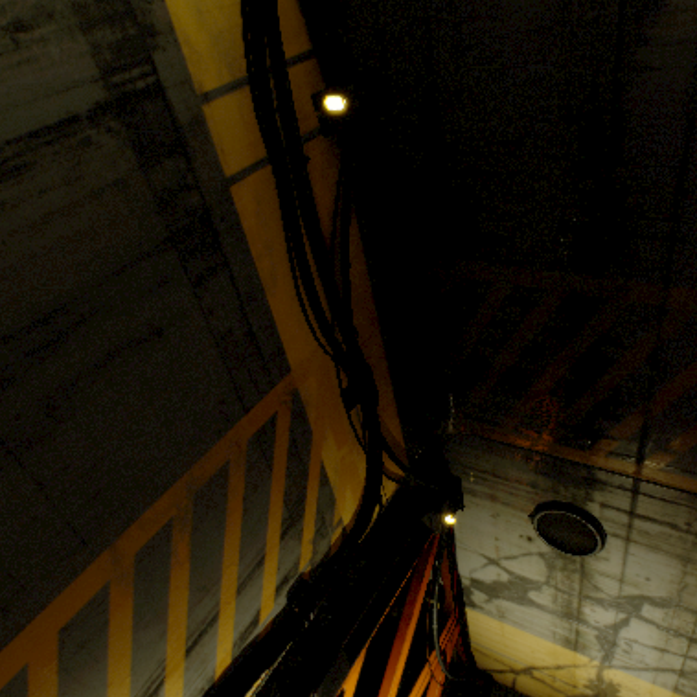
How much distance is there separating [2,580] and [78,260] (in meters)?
1.49

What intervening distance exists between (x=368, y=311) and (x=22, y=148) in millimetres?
2767

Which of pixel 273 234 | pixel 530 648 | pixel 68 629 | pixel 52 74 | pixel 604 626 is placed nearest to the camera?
pixel 52 74

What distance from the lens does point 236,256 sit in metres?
3.63

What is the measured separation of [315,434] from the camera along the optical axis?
4.58 m

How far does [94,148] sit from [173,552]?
2.25m

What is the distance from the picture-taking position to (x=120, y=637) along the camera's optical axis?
3375 millimetres

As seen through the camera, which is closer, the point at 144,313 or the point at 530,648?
the point at 144,313

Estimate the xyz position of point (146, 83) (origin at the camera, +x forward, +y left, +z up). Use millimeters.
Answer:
(3000, 921, 1222)

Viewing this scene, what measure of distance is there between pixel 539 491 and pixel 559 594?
1911 mm

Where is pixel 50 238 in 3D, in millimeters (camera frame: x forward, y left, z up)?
(2747, 1256, 456)

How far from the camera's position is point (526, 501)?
6.36 m

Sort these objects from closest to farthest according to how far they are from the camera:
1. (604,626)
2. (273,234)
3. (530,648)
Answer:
(273,234)
(604,626)
(530,648)

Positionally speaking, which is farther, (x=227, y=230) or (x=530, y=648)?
(x=530, y=648)

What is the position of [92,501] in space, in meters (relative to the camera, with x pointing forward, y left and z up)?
(3.10, 1.27, -0.79)

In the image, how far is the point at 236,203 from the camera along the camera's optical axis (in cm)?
356

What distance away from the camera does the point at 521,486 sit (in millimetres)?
6272

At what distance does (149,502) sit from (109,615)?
2.08ft

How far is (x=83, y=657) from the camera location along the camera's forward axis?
320cm

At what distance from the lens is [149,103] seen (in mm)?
3031

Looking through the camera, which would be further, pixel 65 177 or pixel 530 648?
pixel 530 648

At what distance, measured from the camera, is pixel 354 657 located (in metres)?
5.76

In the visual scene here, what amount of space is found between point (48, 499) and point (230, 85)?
91.3 inches
